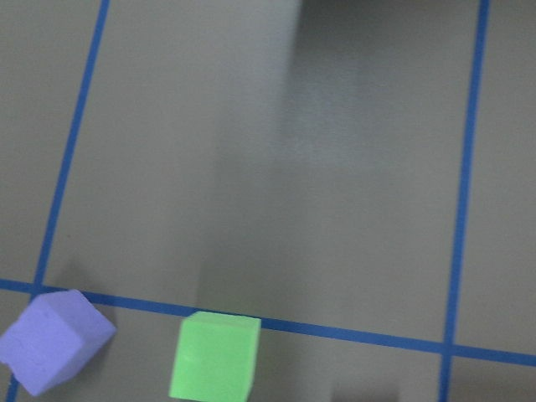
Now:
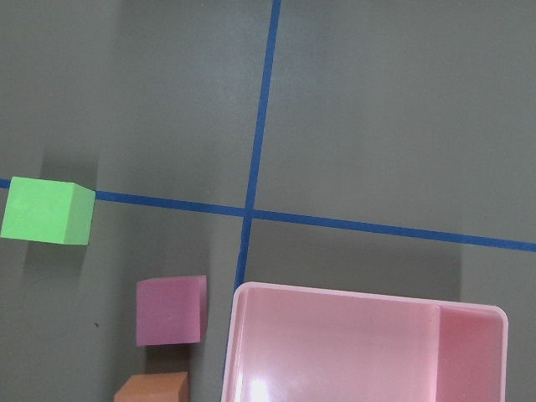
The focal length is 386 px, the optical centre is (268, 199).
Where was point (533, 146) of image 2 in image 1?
out of view
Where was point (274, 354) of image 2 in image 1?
out of view
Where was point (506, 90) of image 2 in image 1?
out of view
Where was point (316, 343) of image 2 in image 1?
out of view
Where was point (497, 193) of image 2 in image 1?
out of view
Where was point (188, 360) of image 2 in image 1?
out of view
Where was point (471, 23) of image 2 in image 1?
out of view
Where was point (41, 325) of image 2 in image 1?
out of view
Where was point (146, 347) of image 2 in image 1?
out of view
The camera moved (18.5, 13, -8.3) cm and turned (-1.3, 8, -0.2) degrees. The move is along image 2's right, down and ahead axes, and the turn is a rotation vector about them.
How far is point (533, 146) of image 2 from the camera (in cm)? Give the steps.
Same point in image 1: out of view, so can't triangulate
Estimated depth ≈ 46.8 cm
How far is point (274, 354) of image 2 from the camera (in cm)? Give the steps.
Same point in image 1: out of view, so can't triangulate
Estimated depth ≈ 42.4 cm
